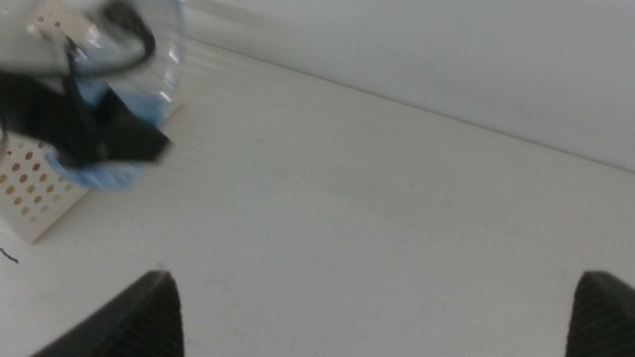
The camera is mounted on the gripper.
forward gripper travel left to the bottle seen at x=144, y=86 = 30.4 centimetres
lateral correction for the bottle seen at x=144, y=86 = left: 13.6 centimetres
